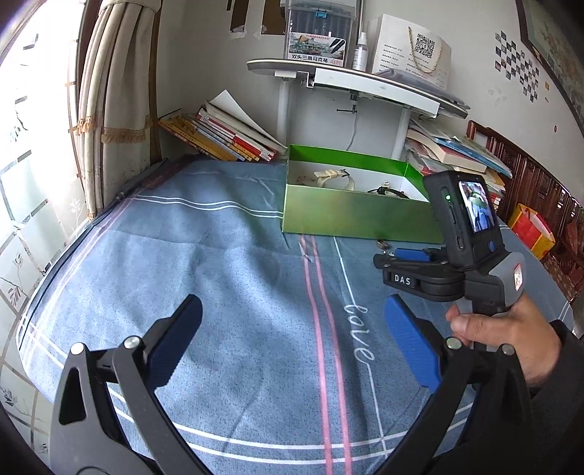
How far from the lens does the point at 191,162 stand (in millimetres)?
494

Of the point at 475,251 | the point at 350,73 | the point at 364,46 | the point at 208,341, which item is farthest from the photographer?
the point at 364,46

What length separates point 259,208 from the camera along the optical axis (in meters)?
0.360

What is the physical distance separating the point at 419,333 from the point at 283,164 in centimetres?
49.8

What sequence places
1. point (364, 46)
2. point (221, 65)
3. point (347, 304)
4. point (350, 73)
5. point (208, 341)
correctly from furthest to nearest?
1. point (221, 65)
2. point (364, 46)
3. point (350, 73)
4. point (347, 304)
5. point (208, 341)

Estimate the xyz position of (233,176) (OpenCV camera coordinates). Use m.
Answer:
(-0.124, -0.117, 0.451)

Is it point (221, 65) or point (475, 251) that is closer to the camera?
point (475, 251)

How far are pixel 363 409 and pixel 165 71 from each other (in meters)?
0.700

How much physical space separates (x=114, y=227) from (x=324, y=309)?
33.4cm

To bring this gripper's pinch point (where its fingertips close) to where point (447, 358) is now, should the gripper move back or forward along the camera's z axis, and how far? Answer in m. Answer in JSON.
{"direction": "back", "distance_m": 0.074}

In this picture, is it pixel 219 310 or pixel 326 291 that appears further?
pixel 326 291

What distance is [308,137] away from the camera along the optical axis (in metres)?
0.630

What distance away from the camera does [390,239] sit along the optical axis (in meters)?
0.317

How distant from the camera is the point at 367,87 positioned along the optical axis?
0.306m

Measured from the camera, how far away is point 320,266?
265 mm

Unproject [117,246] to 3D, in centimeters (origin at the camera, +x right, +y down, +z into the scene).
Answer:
(-24.6, 2.1, 24.6)

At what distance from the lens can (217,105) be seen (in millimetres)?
415

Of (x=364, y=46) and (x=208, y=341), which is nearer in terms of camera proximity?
(x=208, y=341)

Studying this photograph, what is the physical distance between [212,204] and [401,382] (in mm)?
353

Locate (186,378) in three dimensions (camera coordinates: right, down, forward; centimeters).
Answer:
(-8.6, 11.9, 13.9)

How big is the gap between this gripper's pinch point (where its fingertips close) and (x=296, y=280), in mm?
114

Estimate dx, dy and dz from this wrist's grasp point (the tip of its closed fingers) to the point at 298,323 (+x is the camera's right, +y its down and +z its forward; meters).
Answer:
(0.006, 0.050, 0.066)

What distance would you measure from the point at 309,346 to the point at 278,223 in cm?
19.0

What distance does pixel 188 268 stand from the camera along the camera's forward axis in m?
0.239

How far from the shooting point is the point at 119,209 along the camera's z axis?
318 mm

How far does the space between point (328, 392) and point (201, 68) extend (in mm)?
747

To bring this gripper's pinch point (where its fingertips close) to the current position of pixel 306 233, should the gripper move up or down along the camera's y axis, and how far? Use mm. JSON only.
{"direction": "up", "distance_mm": 33}
